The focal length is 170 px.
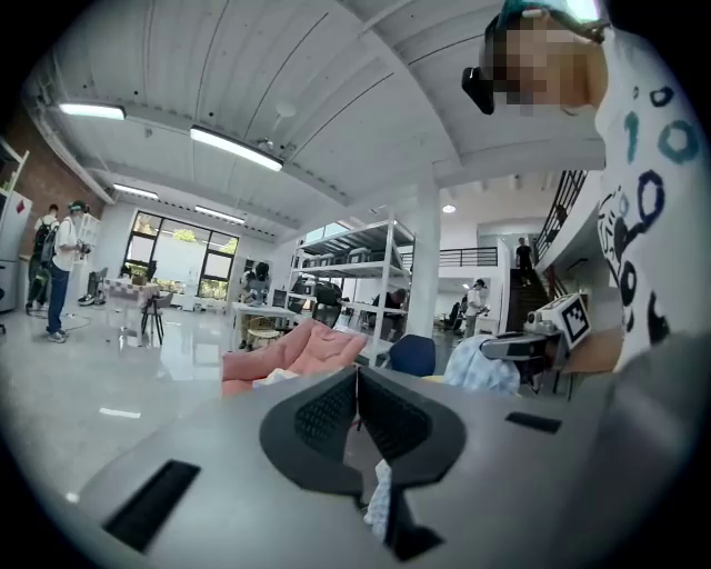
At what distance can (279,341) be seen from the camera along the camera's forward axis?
1154mm

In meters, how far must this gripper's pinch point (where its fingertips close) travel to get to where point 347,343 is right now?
0.921

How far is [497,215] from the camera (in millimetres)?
5375

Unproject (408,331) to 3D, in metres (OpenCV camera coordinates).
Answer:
(0.576, 0.516, 1.692)

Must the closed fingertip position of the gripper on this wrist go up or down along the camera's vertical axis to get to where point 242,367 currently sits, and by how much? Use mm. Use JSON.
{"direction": "down", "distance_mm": 469}

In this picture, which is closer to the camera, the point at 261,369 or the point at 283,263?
the point at 261,369

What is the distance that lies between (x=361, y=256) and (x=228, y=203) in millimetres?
3415

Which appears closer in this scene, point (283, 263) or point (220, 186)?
point (220, 186)

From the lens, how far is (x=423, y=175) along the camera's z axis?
1.847m

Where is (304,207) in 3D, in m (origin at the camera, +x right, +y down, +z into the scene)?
(-1.093, -1.697, 3.471)

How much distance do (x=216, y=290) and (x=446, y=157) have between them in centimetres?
596.9

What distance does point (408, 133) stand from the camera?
1.447m

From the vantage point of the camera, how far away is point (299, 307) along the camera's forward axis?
3573mm

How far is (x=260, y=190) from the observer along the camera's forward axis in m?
2.855

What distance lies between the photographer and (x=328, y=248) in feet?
8.696

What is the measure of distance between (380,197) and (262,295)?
233.1 cm

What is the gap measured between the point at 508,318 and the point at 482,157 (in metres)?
2.650

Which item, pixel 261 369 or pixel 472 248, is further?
pixel 472 248

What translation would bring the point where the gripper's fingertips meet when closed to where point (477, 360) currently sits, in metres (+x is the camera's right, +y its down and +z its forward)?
(0.172, 0.060, 0.090)

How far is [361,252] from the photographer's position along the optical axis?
1.920 meters

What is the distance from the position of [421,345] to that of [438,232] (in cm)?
125.8

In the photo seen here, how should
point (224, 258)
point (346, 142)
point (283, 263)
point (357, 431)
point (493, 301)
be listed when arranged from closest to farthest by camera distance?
1. point (357, 431)
2. point (346, 142)
3. point (493, 301)
4. point (224, 258)
5. point (283, 263)

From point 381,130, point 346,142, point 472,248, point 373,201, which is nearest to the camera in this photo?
point 381,130

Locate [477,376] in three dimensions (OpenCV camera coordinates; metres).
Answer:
(0.177, 0.134, 0.190)

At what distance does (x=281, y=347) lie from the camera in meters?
1.118

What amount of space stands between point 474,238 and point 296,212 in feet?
23.212

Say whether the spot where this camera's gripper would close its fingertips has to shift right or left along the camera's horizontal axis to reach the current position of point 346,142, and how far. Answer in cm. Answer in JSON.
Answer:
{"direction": "left", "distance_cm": 10.6}
